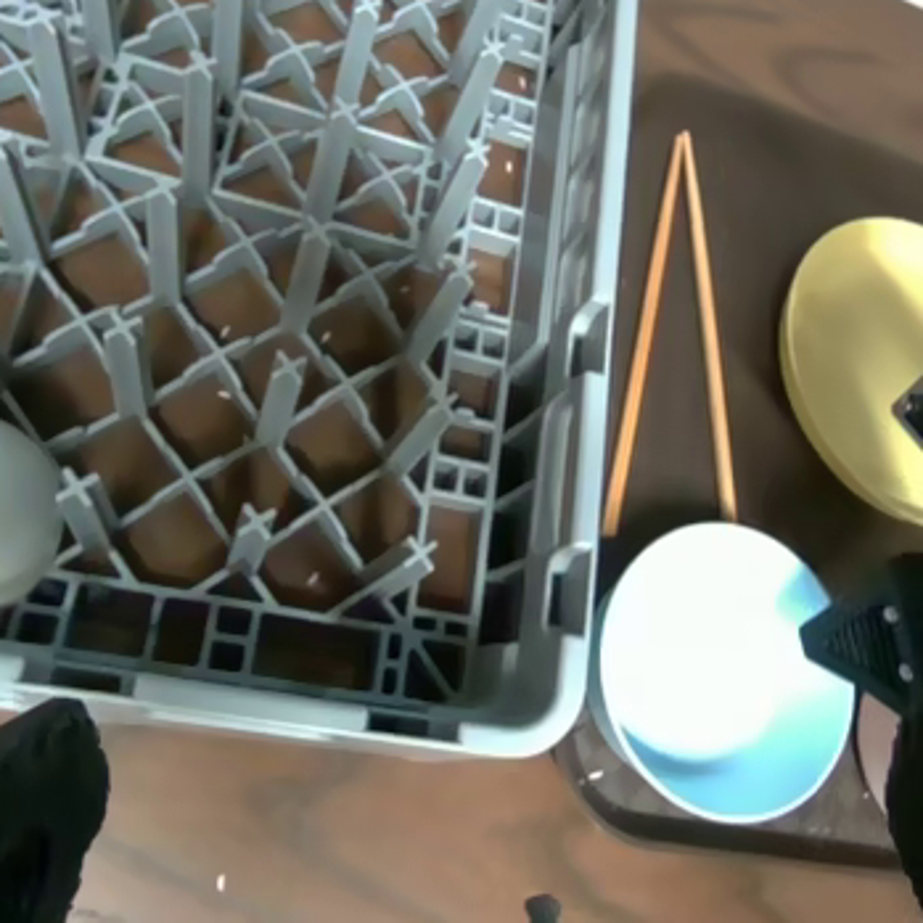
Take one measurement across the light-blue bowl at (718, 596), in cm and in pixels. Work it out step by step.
Physical size ≈ 11.4 cm
Opposite edges: (634, 766), (817, 583)
Size in pixels = √((817 - 634)² + (766 - 583)²) = 259 px
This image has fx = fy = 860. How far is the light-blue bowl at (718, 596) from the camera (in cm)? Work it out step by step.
Distance = focal length × physical size / size in pixels = 860 × 11.4 / 259 = 37.9 cm
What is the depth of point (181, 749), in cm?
32.3
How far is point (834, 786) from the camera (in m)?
0.403
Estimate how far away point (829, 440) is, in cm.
44.3
